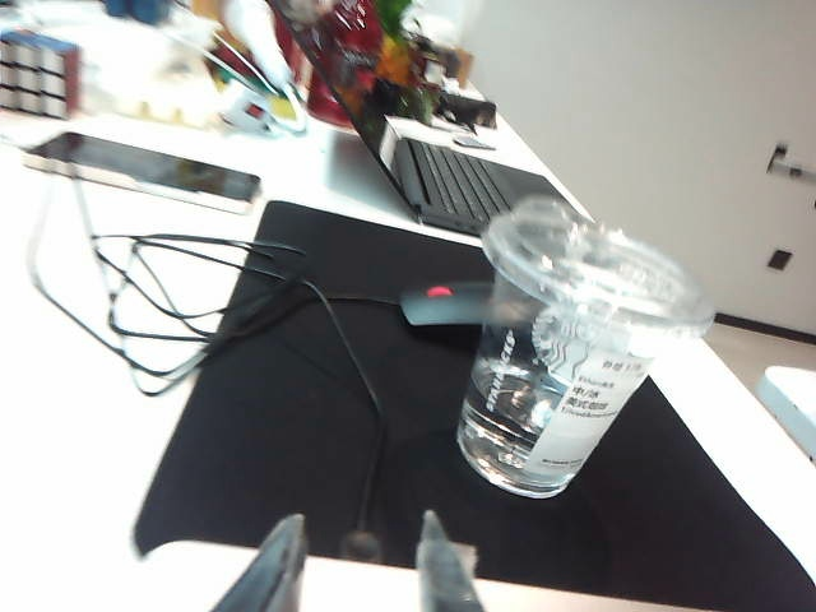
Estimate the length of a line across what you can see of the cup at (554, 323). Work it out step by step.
Real size ≈ 11.9 cm
Opposite edges: (457, 433), (632, 238)
Size in the image = √((632 − 457)² + (433 − 238)²) = 262 px
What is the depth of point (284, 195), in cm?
51.7
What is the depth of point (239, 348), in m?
0.30
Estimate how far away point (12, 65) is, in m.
0.49
